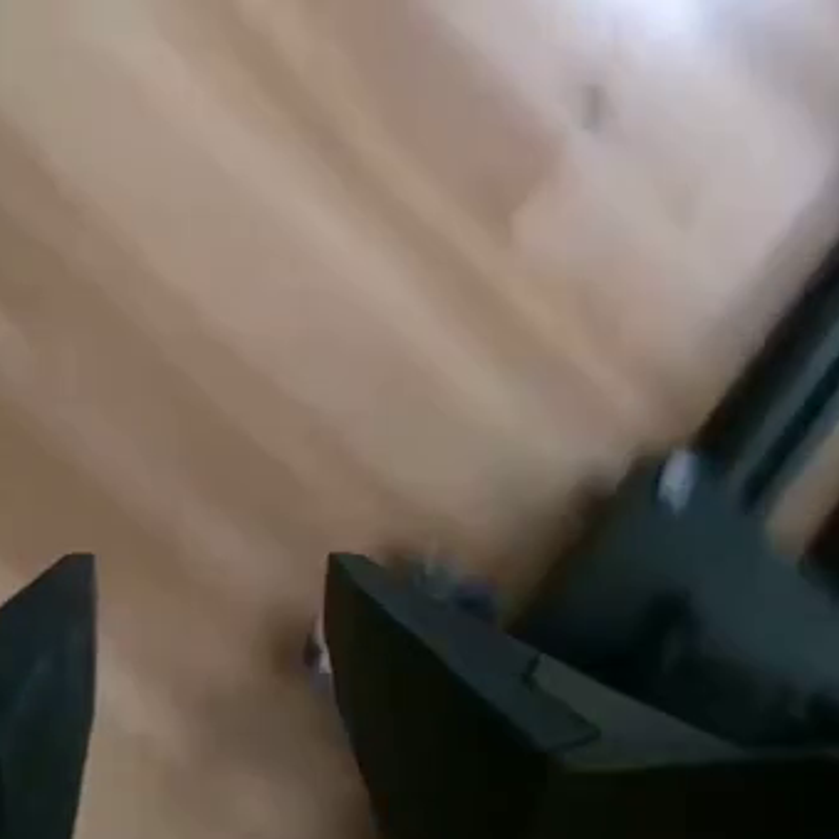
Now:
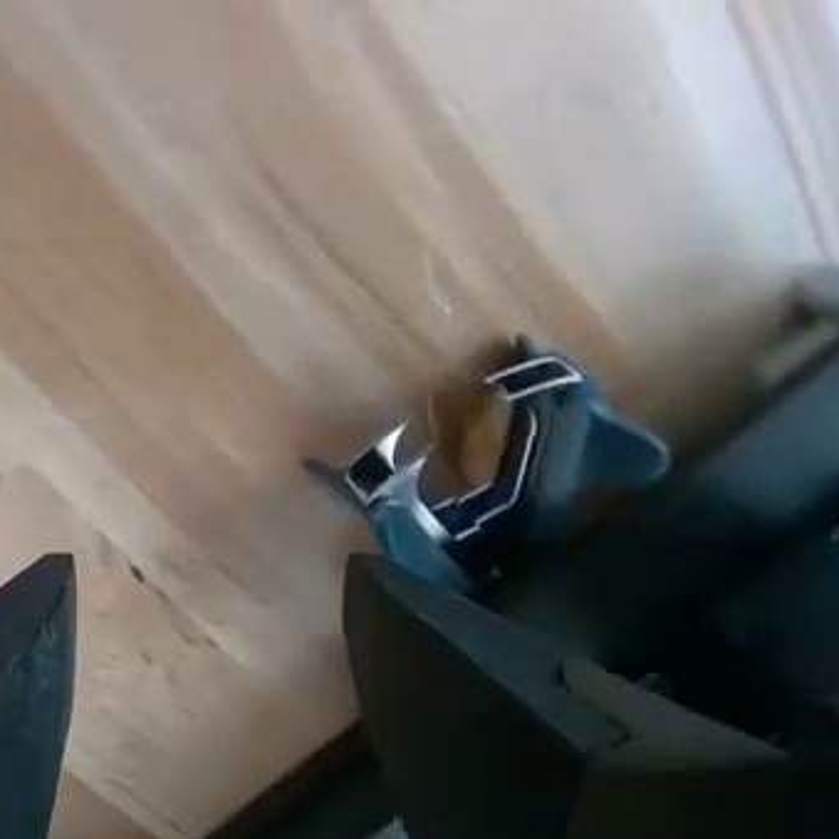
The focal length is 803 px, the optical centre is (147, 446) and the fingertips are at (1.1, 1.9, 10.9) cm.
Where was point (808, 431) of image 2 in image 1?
[617, 574]
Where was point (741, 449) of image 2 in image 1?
[568, 592]
